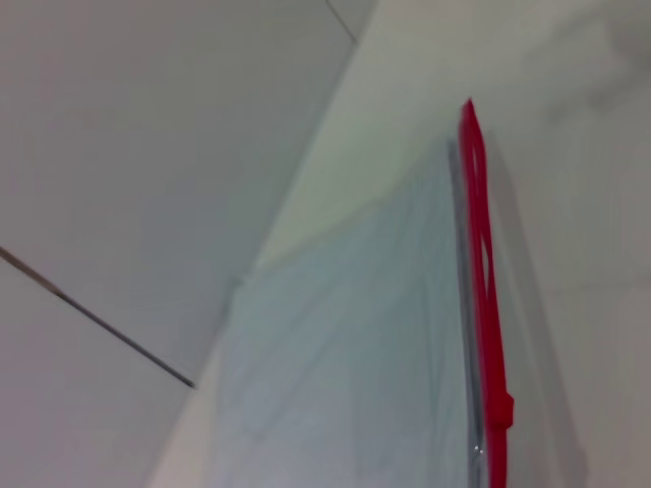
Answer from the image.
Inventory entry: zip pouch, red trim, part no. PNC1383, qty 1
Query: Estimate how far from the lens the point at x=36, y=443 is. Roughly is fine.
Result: The point at x=36, y=443 has a depth from the camera of 14 in.
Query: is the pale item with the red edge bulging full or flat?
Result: It looks flat, not bulging.
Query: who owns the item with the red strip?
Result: Can't tell who owns it from the photo.
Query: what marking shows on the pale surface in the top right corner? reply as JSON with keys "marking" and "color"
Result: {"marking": "blurry streaks", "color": "grey"}
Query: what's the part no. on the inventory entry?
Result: The part no. is PNC1383.
